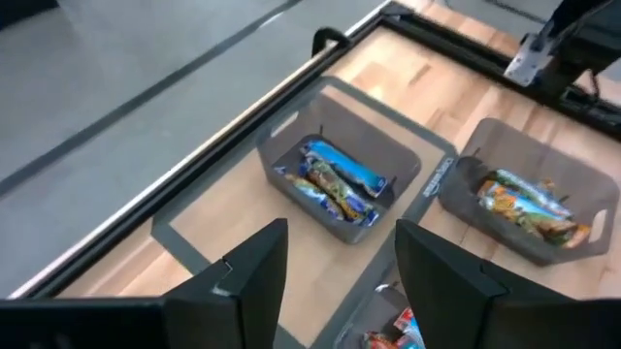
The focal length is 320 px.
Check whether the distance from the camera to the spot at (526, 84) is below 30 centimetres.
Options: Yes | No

No

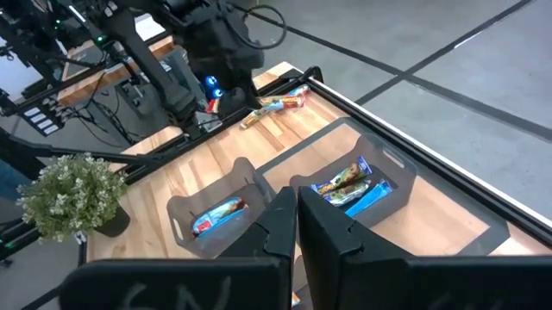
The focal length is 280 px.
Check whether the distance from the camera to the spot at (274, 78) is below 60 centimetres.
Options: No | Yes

No

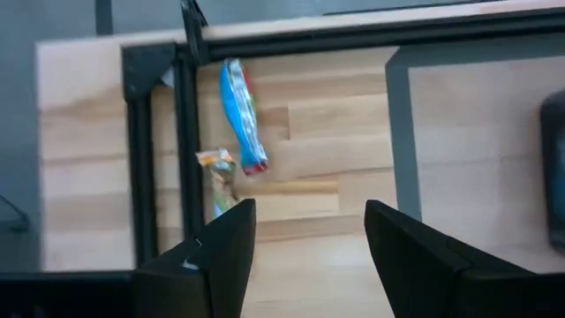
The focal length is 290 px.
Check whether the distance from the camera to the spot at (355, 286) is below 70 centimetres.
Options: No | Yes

Yes

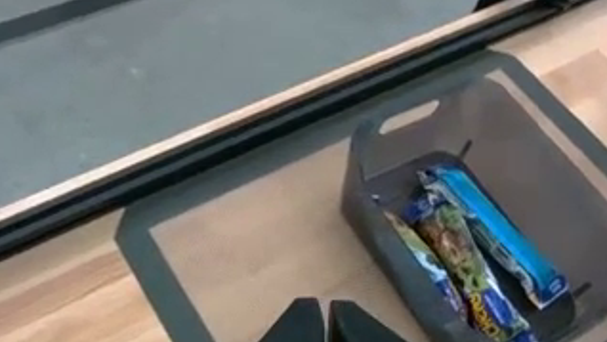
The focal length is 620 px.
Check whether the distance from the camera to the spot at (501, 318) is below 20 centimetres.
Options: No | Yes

No

